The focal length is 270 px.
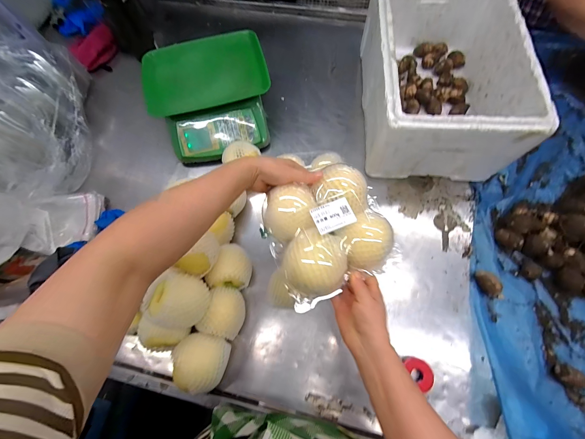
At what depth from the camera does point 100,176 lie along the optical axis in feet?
2.318

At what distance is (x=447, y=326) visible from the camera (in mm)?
522

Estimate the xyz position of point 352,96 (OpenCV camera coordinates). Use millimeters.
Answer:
(166, -340, 732)

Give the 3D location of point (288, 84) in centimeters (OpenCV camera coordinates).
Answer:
(-1.1, -38.5, 75.6)

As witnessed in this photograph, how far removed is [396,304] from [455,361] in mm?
142

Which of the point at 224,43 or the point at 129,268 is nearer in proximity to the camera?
the point at 129,268

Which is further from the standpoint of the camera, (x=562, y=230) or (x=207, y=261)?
(x=562, y=230)

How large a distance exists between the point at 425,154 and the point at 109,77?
2.951 feet

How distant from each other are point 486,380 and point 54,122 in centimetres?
107.1

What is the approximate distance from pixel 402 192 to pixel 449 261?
0.180 m

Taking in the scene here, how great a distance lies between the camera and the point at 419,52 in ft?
2.383

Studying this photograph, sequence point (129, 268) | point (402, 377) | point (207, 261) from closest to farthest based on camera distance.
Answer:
1. point (129, 268)
2. point (402, 377)
3. point (207, 261)

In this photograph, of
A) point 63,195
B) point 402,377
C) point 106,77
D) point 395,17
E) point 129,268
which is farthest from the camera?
point 106,77

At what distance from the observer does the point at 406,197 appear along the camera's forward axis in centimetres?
61.8

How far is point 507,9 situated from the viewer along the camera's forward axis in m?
0.573

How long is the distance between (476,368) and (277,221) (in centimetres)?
49.0

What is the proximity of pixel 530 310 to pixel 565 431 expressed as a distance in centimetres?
19.7

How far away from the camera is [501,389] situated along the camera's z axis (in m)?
0.454

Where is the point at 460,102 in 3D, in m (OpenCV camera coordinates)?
(0.415, -0.288, 0.654)

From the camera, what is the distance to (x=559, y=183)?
0.627 metres

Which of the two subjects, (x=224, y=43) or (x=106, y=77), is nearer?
(x=224, y=43)

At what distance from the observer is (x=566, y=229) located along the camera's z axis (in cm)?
53.9

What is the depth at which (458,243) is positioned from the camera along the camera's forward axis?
0.581 metres
